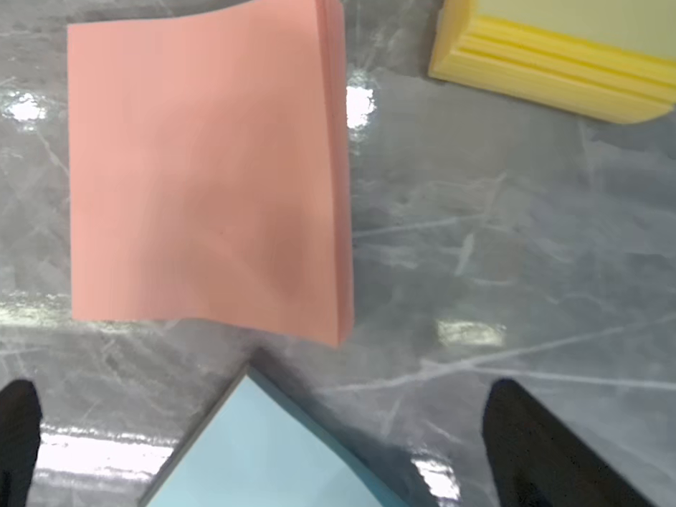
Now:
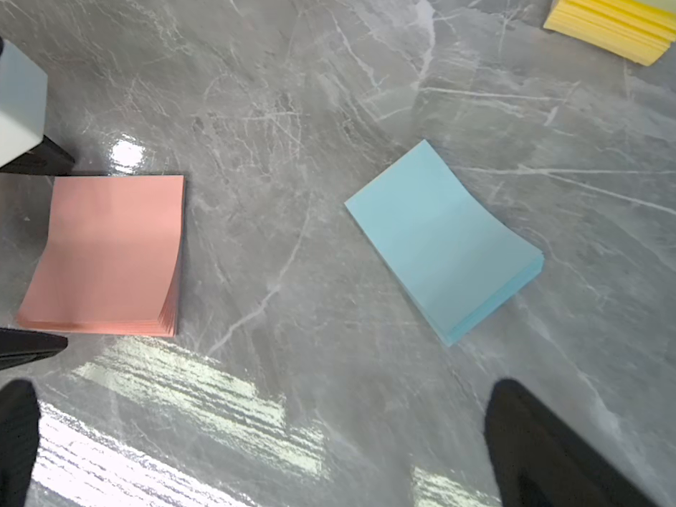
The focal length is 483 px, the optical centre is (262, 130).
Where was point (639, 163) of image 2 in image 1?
[623, 309]
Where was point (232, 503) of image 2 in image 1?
out of view
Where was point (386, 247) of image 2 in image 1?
out of view
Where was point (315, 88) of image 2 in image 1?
[37, 292]
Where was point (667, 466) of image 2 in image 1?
out of view
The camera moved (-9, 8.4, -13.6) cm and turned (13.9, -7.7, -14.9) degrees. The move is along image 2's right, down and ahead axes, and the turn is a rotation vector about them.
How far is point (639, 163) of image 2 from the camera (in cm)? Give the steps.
In image 1: (623, 309)
Lens distortion: small, but non-square pixels can throw off triangulation
Estimated depth ≈ 23.6 cm
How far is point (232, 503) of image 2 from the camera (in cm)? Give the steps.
In image 1: out of view, so can't triangulate
Estimated depth ≈ 22.4 cm
